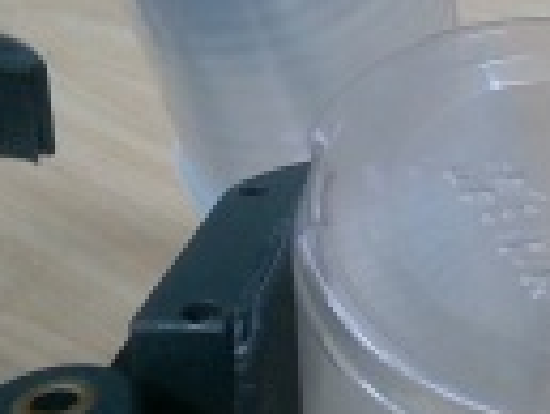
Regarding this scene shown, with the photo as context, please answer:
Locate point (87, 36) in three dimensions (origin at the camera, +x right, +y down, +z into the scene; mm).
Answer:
(-83, -79, 449)

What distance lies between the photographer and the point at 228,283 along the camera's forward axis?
79mm

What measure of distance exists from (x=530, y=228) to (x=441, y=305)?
0.012 m

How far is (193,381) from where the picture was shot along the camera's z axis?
74 mm

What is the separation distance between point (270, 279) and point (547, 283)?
0.079 feet

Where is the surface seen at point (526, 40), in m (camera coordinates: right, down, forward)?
(0.029, -0.019, 0.103)

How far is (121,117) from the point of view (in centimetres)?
39.3

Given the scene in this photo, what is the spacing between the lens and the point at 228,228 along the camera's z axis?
0.293 ft

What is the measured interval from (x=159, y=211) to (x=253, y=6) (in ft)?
0.642

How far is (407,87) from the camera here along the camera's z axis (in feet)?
0.326

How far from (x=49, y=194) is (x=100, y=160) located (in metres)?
0.022

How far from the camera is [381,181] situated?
0.294ft

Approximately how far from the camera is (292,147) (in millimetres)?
168

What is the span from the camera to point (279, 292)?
82mm

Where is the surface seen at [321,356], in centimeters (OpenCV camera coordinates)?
(0.4, 1.3, 8.3)

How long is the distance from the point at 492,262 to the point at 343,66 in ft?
0.278

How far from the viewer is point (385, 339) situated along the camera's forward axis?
7.7 centimetres
